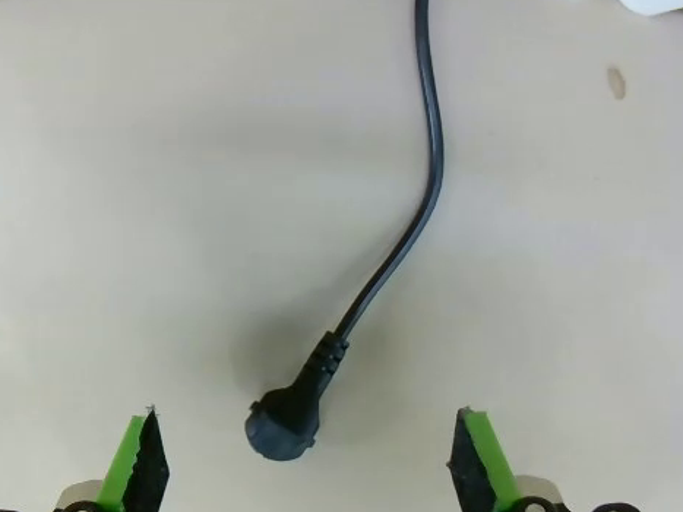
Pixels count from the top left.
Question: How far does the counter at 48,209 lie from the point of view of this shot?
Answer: About 10.6 inches.

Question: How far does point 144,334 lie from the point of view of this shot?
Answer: About 10.8 inches.

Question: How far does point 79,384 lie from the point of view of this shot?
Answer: About 11.1 inches.

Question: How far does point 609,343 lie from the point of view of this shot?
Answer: About 9.9 inches.

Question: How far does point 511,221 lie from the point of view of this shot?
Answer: About 9.8 inches.

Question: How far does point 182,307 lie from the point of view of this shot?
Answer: About 10.6 inches.

